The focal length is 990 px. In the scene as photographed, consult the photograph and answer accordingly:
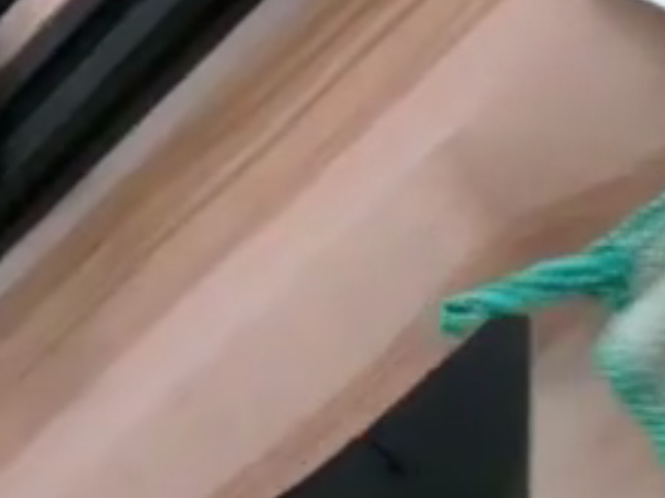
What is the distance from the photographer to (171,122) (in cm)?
21.8

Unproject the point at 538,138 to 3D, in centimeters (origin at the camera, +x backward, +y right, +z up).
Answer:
(-17.9, 3.9, 2.1)

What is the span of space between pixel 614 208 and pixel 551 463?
48 millimetres

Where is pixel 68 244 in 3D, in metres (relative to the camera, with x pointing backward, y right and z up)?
(-0.229, -0.055, 0.001)

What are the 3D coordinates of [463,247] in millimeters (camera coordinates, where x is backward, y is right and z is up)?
(-186, 25, 0)

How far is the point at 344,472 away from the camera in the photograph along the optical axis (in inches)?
2.79

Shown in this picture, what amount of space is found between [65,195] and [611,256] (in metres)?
0.12

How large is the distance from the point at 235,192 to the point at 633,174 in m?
0.08

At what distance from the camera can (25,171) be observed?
0.22 m

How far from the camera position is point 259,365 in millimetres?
205

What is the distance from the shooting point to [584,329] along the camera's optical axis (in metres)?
0.17

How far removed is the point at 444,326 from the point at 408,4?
6.3cm

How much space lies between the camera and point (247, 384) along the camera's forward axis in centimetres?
20.6

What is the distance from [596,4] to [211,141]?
8.5 centimetres

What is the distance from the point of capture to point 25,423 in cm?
23.1

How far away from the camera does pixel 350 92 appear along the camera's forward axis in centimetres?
19.8

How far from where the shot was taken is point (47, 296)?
0.23m
